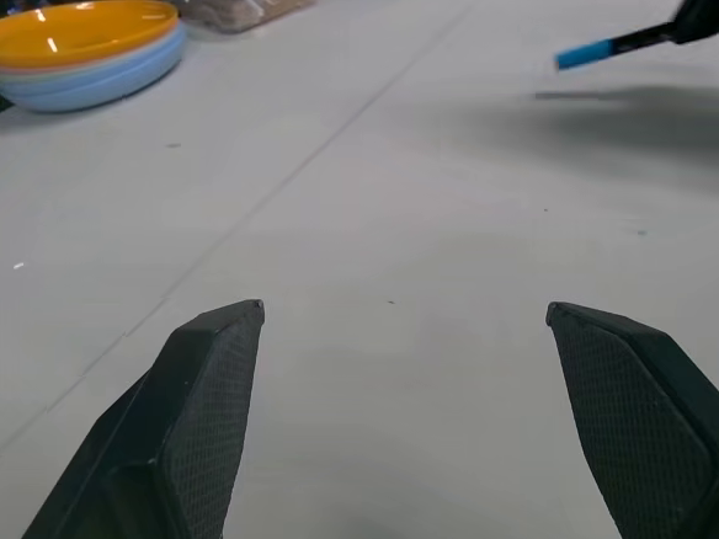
In three-dimensional space, how far apart are the point at [618, 414] and the marker at [638, 38]? Roughly is fine.
The estimated distance from the marker at [638, 38] to the point at [618, 414] is 294 mm.
Camera distance of the point at [637, 415]? Roughly is fine.
The z-distance from the camera to the point at [637, 415] is 71 mm.
By how much does the camera's distance to the marker at [638, 38] exceed its distance to the point at [570, 329]? Roughly is fine.
The marker at [638, 38] is more remote from the camera than the point at [570, 329] by 193 mm.
As seen in the photo, which lies farther from the camera: the point at [112, 330] or the point at [649, 444]?
Comparing how far the point at [112, 330] and the point at [649, 444] are from the camera, the farther is the point at [112, 330].
I'd like the distance from the camera to the point at [618, 414]. Roughly is fine.
The camera sees the point at [618, 414] at a depth of 76 mm.
In this picture, how far from the camera is the point at [218, 47]? Roughly is fine.
Relative to the camera, the point at [218, 47] sits at a depth of 543 mm.
Estimate depth: the point at [88, 78]. Roughly is fine.
The camera is separated from the point at [88, 78] by 428 mm.
